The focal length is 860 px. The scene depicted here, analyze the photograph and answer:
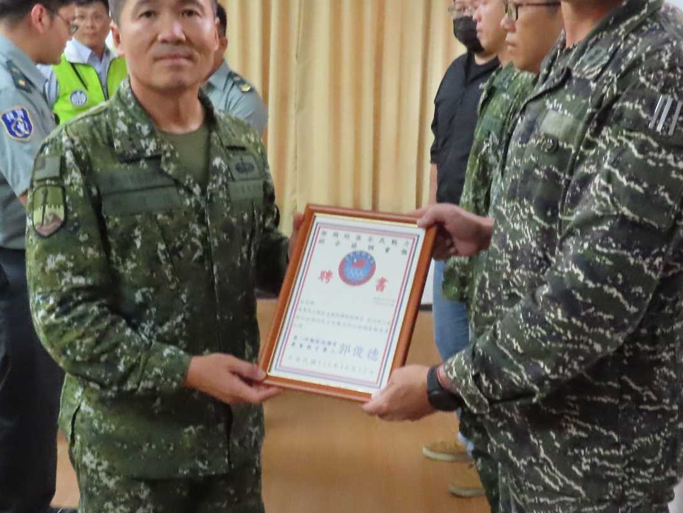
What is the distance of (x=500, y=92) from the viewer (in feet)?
7.05

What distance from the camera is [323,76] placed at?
5.00m

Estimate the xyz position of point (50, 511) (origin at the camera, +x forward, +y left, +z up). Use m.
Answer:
(2.60, 0.85, -0.74)

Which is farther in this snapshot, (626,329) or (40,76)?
(40,76)

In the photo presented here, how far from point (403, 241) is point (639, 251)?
0.51 m

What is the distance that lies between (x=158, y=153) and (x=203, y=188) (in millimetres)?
96

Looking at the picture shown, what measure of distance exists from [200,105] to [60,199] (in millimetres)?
325

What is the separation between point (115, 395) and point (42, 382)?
108 cm

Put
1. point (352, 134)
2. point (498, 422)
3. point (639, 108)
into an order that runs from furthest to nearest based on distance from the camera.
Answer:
point (352, 134)
point (498, 422)
point (639, 108)

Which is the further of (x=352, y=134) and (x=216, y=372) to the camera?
(x=352, y=134)

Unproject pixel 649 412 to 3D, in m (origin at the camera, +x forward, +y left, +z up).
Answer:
(1.15, -0.41, -0.21)

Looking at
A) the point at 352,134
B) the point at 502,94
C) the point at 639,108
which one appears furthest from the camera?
the point at 352,134

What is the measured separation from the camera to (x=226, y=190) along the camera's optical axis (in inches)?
56.4

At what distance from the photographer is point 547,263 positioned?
1125 millimetres

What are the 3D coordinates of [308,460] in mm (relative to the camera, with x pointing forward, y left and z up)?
(3033, 114, -702)

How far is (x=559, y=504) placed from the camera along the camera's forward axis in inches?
46.3

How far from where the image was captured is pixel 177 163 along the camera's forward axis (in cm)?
138

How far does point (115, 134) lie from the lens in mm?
1367

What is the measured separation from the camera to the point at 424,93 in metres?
4.99

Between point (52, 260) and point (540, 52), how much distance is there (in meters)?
1.25

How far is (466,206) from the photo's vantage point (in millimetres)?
2070

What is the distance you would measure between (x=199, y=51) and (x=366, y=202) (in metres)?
3.77

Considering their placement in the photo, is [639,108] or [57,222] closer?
[639,108]
